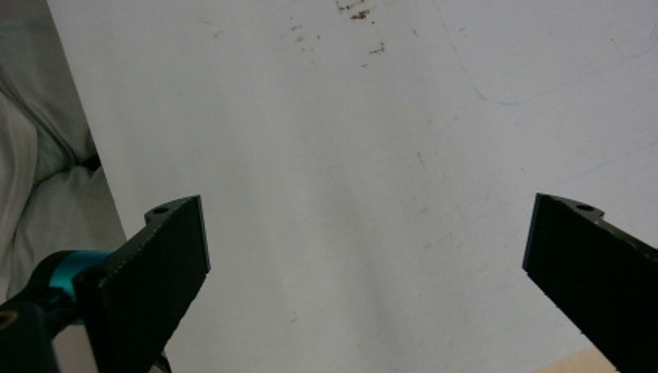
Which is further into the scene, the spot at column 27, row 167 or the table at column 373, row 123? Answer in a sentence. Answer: When the spot at column 27, row 167 and the table at column 373, row 123 are compared by camera distance, the farther is the spot at column 27, row 167.
